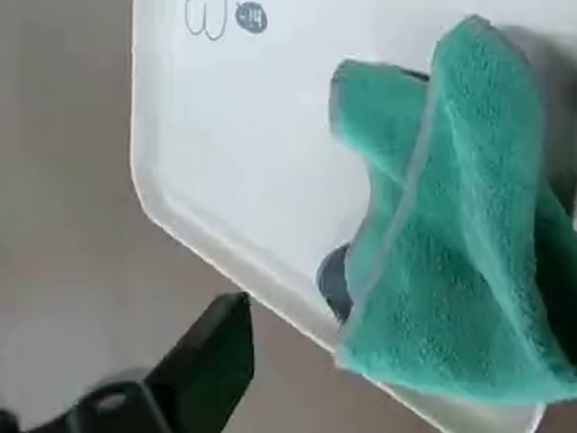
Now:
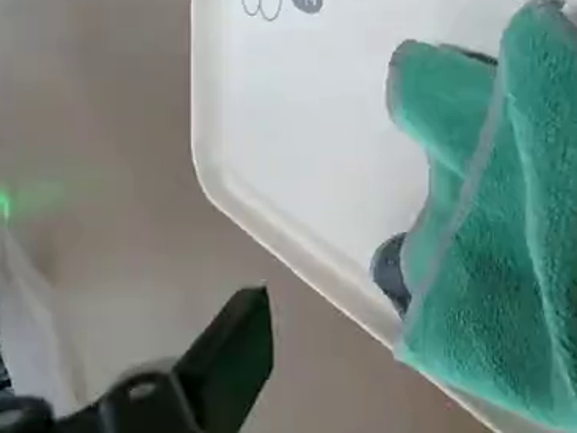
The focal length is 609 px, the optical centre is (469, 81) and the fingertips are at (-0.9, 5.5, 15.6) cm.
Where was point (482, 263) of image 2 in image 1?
[421, 264]
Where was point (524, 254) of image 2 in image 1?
[462, 251]
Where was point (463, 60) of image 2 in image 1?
[398, 76]
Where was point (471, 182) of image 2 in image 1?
[409, 188]
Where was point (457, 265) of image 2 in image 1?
[398, 268]
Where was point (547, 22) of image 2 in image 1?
[484, 37]
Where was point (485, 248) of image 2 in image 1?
[423, 250]
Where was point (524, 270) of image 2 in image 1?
[462, 266]
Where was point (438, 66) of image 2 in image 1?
[376, 82]
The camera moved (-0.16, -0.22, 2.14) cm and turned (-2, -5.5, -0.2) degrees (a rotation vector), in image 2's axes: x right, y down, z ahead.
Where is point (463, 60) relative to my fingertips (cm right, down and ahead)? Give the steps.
Same point in image 1: (398, 76)
Lens distortion: small
Without the rotation = (398, 76) rotated by (2, 5.5, 0.2) degrees = (457, 55)
Shift in x = 457 - 463 = -6 px, too small to triangulate
Depth by eye ≈ 21.0 cm
Right of the camera = (x - centre x) · depth / focal length = (463 - 469) · 21.0 / 609 = -0.2 cm
Down from the camera = (y - centre y) · depth / focal length = (60 - 81) · 21.0 / 609 = -0.7 cm
From the fingertips = (right, down, depth) - fingertips = (-0.2, -0.7, 21.0) - (-0.9, 5.5, 15.6) = (0.7, -6.2, 5.4) cm
Between the fingers? no
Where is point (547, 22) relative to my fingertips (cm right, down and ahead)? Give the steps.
Same point in image 1: (484, 37)
Lens distortion: small
Without the rotation = (484, 37) rotated by (2, 5.5, 0.2) degrees = (543, 15)
Shift in y = 15 - 22 = -7 px, too small to triangulate
Depth by eye ≈ 15.0 cm
Right of the camera = (x - centre x) · depth / focal length = (547 - 469) · 15.0 / 609 = 1.9 cm
Down from the camera = (y - centre y) · depth / focal length = (22 - 81) · 15.0 / 609 = -1.5 cm
From the fingertips = (right, down, depth) - fingertips = (1.9, -1.5, 15.0) - (-0.9, 5.5, 15.6) = (2.8, -7.0, -0.6) cm
Between the fingers? no
